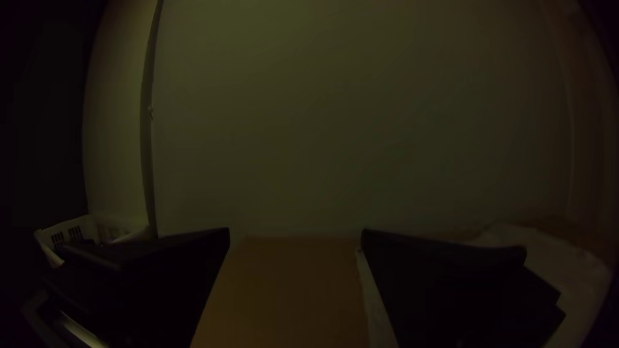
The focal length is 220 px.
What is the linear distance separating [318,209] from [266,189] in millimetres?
151

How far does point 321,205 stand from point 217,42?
0.594 m

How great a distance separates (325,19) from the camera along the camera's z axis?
0.528 meters

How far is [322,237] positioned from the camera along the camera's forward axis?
60.3cm

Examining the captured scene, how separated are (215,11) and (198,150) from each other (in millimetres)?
493

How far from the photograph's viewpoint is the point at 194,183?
65.3 centimetres

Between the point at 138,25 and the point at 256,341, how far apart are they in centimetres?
115.9

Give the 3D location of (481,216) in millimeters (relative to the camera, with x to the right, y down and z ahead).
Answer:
(597, 130, 522)

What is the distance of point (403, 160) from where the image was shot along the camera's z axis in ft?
1.803

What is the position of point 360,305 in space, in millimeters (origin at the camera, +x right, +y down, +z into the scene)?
(96, 192, 281)

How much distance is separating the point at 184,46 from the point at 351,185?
712 millimetres

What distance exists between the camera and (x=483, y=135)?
0.496 meters

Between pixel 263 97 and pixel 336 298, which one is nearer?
pixel 336 298

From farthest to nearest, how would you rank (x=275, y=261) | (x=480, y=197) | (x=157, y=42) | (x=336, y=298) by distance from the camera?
(x=157, y=42)
(x=480, y=197)
(x=275, y=261)
(x=336, y=298)

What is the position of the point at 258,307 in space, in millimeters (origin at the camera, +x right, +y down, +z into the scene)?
(-55, 196, 289)

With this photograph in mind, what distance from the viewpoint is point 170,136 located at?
2.132 ft

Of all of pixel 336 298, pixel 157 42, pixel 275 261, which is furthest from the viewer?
pixel 157 42

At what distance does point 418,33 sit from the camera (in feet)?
1.602

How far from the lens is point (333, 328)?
0.238m

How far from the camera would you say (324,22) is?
53.0cm

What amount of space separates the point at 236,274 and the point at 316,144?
0.373 meters

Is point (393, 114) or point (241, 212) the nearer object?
point (393, 114)
